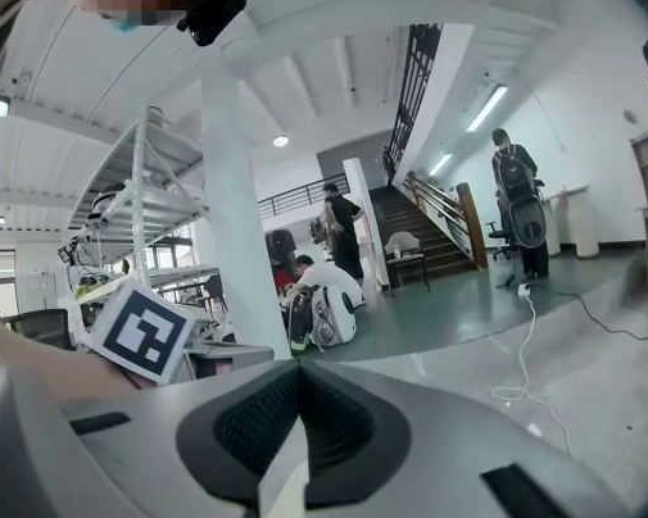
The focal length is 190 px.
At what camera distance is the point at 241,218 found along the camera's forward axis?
0.987 meters

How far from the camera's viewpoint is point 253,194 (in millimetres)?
1126

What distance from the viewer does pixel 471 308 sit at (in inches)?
48.69

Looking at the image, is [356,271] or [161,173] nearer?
[161,173]

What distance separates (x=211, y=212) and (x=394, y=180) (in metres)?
5.294

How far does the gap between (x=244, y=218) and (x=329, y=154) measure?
6.051 meters

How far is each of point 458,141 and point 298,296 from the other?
4275mm

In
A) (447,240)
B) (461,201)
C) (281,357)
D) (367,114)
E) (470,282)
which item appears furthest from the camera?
(367,114)

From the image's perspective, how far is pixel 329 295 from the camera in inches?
51.09

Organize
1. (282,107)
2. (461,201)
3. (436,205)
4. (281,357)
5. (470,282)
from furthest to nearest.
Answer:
(282,107)
(436,205)
(461,201)
(470,282)
(281,357)

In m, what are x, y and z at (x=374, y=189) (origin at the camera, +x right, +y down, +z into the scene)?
(1.530, -2.103, 5.649)

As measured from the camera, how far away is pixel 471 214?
2.280m

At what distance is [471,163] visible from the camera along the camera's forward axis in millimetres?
3136

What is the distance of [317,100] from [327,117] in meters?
0.957

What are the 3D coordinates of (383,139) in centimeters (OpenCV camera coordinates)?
(197.0, -386.1, 565.2)

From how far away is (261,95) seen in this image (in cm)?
393.9

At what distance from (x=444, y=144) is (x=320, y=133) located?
4.112 metres

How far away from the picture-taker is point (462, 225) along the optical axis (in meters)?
2.727

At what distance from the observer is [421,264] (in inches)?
101.84

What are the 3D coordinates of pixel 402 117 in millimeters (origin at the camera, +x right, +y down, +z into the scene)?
(1739, -3026, 3541)

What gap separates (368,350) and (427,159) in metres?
4.143

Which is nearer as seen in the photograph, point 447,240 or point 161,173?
point 161,173

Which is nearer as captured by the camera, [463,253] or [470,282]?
[470,282]
